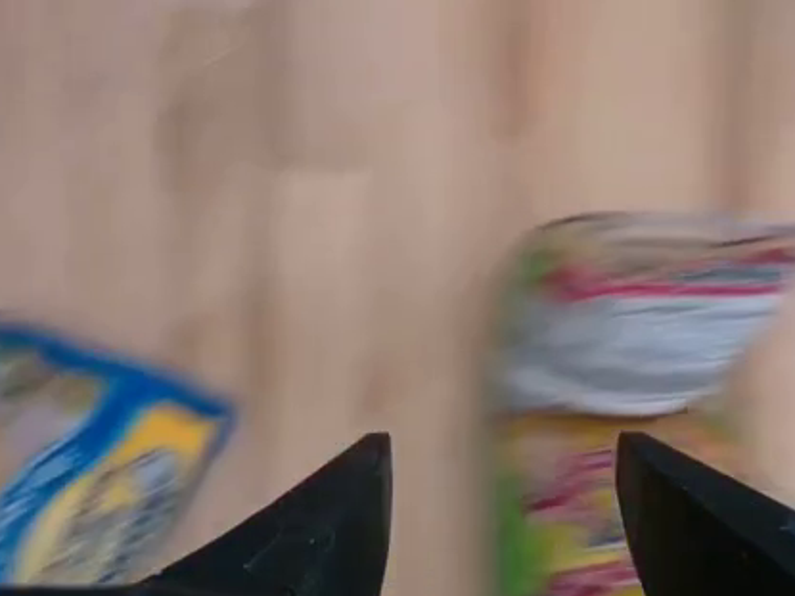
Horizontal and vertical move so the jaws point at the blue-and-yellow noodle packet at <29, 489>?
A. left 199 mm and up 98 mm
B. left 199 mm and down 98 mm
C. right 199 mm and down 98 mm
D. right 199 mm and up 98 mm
B.
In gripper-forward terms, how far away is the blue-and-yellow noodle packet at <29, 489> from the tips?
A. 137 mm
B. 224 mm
A.
